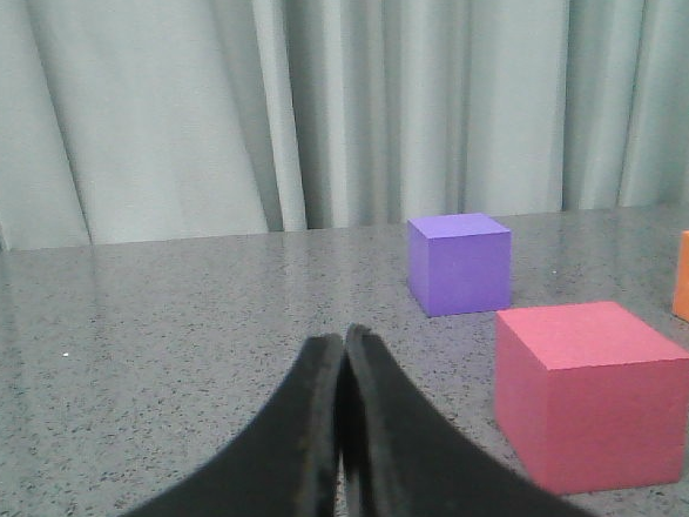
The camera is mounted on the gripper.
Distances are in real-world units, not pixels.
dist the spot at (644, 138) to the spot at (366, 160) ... 32.3 centimeters
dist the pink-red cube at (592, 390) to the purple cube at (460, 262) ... 18.6 centimeters
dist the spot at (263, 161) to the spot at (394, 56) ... 18.8 centimeters
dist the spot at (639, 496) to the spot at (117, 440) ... 24.1 centimeters
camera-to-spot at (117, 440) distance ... 29.6 centimeters
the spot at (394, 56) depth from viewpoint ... 63.4 centimeters
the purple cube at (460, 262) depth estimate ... 40.9 centimeters
